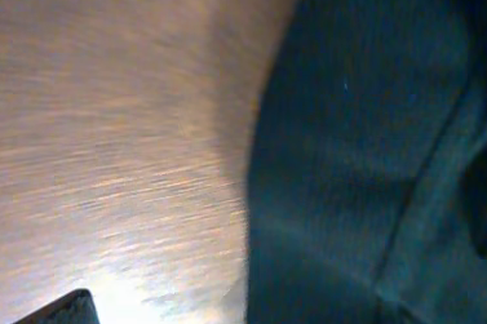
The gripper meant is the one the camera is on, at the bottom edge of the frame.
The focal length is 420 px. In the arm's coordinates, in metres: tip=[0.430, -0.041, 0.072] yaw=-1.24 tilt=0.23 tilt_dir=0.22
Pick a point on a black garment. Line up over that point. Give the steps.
Black garment: at (481, 115)
Spot straight below the gripper: (295, 205)
Gap right in the picture: about 0.072 m
Gap up in the picture: about 0.037 m
Picture right, in the arm's axes = (cos(yaw), sin(yaw)) = (cos(-1.24), sin(-1.24)) = (0.325, -0.946)
Picture up, in the arm's axes = (-sin(yaw), cos(yaw)) = (0.946, 0.325)
Move = gap right * picture right + gap up * picture up = 0.072 * (0.325, -0.946) + 0.037 * (0.946, 0.325) = (0.058, -0.056) m
Goal = tip + move = (0.430, -0.041) + (0.058, -0.056) = (0.488, -0.097) m
Distance to move = sqrt(0.058^2 + (-0.056)^2) = 0.081 m
Lined up before the move (within 0.02 m)? 0.081 >= 0.02, so no
